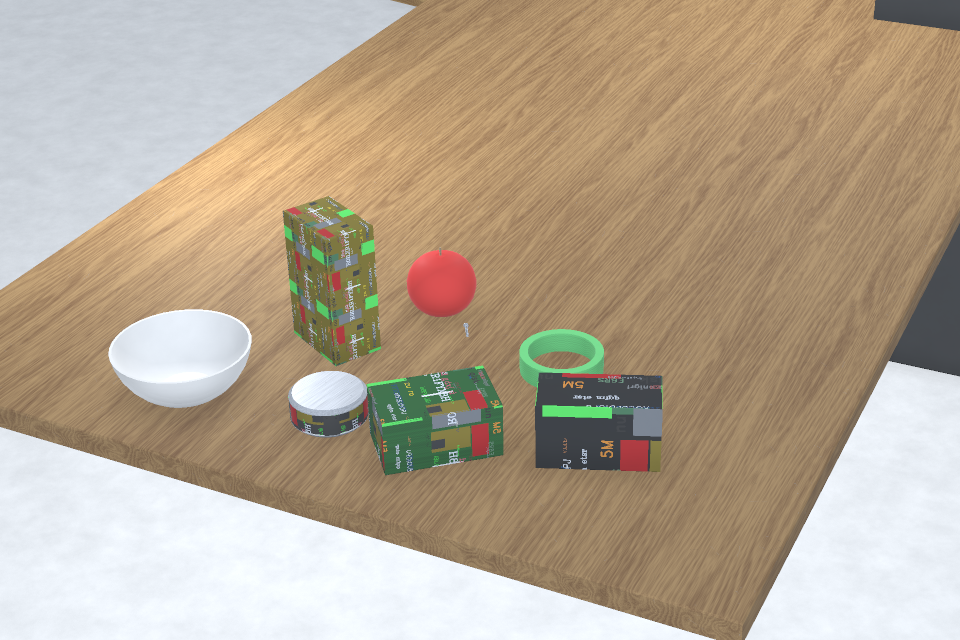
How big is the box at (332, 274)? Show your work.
Real size ≈ 18.9 cm
Edge pixels: (325, 197), (341, 363)
Apparent size = √((341 − 325)² + (363 − 197)²) = 167 px
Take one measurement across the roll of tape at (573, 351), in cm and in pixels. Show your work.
Real size ≈ 9.6 cm
Edge pixels: (520, 362), (602, 346)
Apparent size = √((602 − 520)² + (362 − 346)²) = 84 px
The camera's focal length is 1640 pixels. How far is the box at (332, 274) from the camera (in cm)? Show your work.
Distance = focal length × real size / apparent size = 1640 × 18.9 / 167 = 185.6 cm
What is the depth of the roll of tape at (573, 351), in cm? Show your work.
Distance = focal length × real size / apparent size = 1640 × 9.6 / 84 = 187.4 cm
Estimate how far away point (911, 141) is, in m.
2.344
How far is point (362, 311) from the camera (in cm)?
185.0
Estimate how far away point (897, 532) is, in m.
2.630
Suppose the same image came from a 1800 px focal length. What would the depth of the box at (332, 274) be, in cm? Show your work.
Distance = focal length × real size / apparent size = 1800 × 18.9 / 167 = 203.7 cm
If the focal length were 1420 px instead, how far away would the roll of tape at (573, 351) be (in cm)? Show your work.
Distance = focal length × real size / apparent size = 1420 × 9.6 / 84 = 162.3 cm
